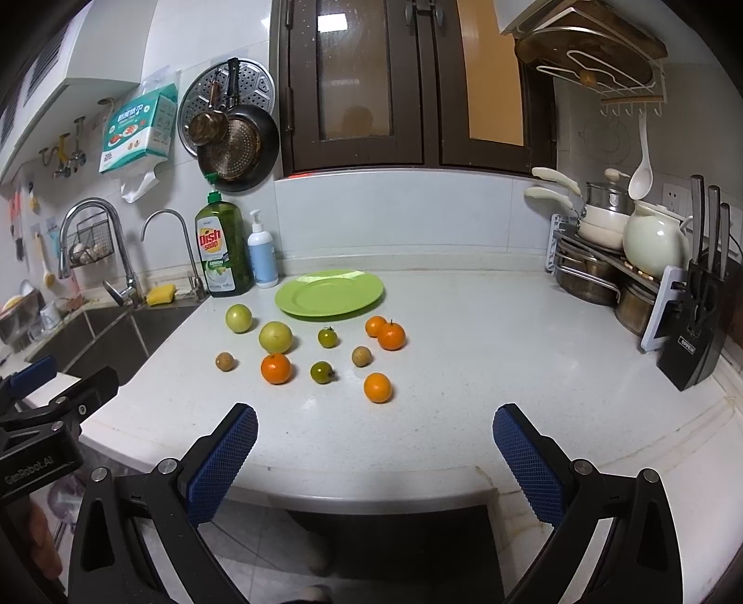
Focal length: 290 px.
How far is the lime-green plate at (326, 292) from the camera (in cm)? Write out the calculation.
Physical size ≈ 22.2 cm
Opposite edges: (274, 298), (383, 288)
Size in the image = √((383 − 274)² + (298 − 288)²) = 109 px
Distance from the camera = focal length × physical size / size in the image = 290 × 22.2 / 109 = 59.1 cm
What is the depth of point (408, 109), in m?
0.580
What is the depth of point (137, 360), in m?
0.661
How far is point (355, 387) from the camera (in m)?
0.352
